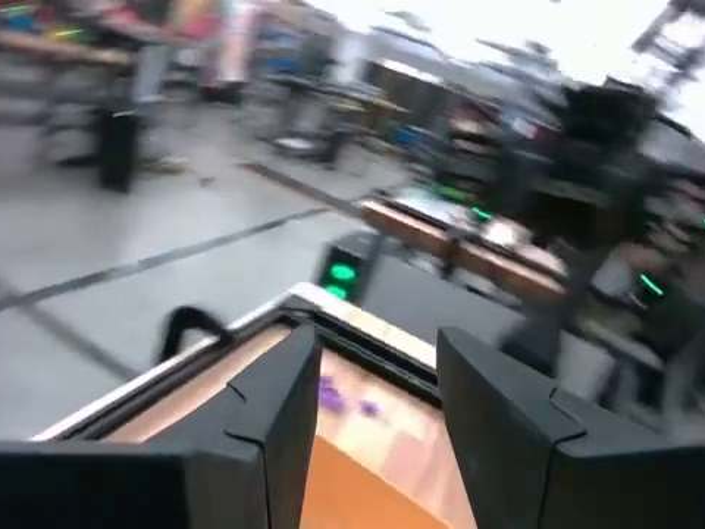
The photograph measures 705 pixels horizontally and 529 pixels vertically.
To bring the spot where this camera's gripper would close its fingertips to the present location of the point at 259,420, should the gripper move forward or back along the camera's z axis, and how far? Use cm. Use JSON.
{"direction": "back", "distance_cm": 4.7}

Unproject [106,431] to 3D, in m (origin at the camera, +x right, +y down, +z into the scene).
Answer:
(-0.243, 0.164, 0.458)

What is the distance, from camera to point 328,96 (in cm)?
570.3

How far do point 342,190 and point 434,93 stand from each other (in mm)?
1503

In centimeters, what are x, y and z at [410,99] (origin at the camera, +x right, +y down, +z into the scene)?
(66.1, -189.6, 548.0)

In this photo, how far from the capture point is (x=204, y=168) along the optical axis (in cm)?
448.7

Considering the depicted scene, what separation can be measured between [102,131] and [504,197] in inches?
136.93

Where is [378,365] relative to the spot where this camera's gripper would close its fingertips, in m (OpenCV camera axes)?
(0.032, 0.135, 0.624)

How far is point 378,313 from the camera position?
173.8 cm

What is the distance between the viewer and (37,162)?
3.321 m

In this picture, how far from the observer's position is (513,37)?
4929 millimetres

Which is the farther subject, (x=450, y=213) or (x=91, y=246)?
(x=91, y=246)

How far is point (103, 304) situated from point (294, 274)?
124.6 cm

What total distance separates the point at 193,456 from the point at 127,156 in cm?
366.3

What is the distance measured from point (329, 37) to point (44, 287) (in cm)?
452.9

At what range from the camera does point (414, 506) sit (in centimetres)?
40.9

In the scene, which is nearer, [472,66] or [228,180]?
[228,180]

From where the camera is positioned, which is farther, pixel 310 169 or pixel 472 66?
pixel 310 169

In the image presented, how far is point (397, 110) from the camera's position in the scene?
5537 millimetres

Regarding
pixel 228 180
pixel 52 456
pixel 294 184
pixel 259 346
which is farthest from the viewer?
pixel 294 184

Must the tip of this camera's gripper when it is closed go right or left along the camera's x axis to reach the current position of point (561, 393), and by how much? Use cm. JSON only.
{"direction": "right", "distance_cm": 2.4}

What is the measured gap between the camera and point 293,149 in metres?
5.976

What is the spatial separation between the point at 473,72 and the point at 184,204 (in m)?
3.439

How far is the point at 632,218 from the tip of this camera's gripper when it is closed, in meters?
0.290

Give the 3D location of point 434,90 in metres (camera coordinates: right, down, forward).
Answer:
(0.913, -1.960, 5.380)

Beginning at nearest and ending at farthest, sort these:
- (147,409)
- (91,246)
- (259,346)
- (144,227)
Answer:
(147,409)
(259,346)
(91,246)
(144,227)

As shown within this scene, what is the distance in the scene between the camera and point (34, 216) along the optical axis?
2613mm
